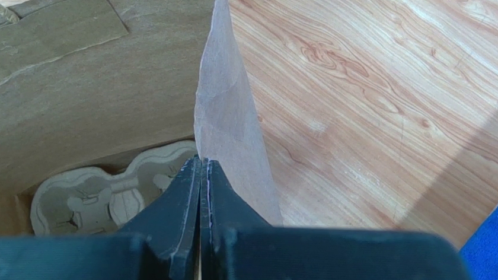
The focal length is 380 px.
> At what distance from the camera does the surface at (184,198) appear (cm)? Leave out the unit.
10.1
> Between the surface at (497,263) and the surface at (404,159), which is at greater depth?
surface at (404,159)
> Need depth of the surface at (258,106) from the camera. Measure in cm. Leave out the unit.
45.4
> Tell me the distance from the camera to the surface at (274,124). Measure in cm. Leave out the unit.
45.2
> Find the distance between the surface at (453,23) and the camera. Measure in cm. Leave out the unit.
46.5
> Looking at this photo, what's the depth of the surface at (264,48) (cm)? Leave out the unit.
46.3
